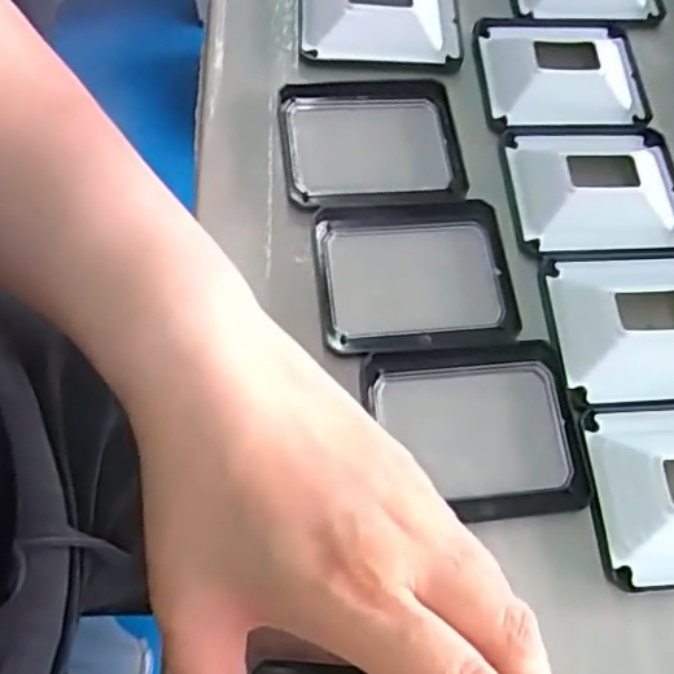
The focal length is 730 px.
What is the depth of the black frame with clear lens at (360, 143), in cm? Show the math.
Edges: (281, 146), (460, 147)
Physical size ≈ 8.2 cm
Size in the image = sqrt((460 - 281)^2 + (147 - 146)^2) = 179 px
Depth = focal length * physical size / size in the image = 730 * 8.2 / 179 = 33.4 cm
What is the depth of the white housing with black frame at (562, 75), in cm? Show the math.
Edges: (480, 75), (636, 69)
Physical size ≈ 7.7 cm
Size in the image = sqrt((636 - 480)^2 + (75 - 69)^2) = 156 px
Depth = focal length * physical size / size in the image = 730 * 7.7 / 156 = 36.0 cm
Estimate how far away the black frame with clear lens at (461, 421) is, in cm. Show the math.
Edges: (368, 409), (570, 410)
Physical size ≈ 7.7 cm
Size in the image = sqrt((570 - 368)^2 + (410 - 409)^2) = 202 px
Depth = focal length * physical size / size in the image = 730 * 7.7 / 202 = 27.8 cm
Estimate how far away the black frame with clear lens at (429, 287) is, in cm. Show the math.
Edges: (317, 278), (510, 278)
Physical size ≈ 8.2 cm
Size in the image = 510 - 317 = 193 px
Depth = focal length * physical size / size in the image = 730 * 8.2 / 193 = 31.0 cm
